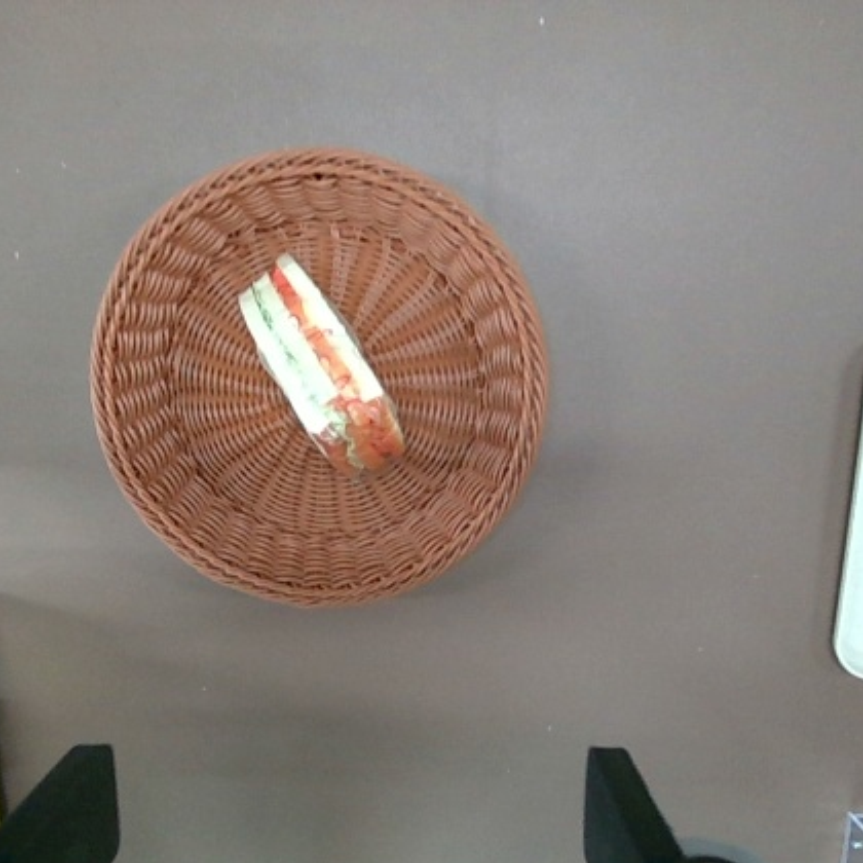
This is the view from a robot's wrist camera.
Is the measured width of the basket @ (175, 496) below 700 millimeters?
Options: Yes | No
Answer: Yes
Which horizontal direction in the frame leads the basket @ (175, 496) to the sandwich?
Options: right | left
Answer: right
To head to the basket @ (175, 496), should the sandwich move down or up in the image?
Options: down | up
Answer: down
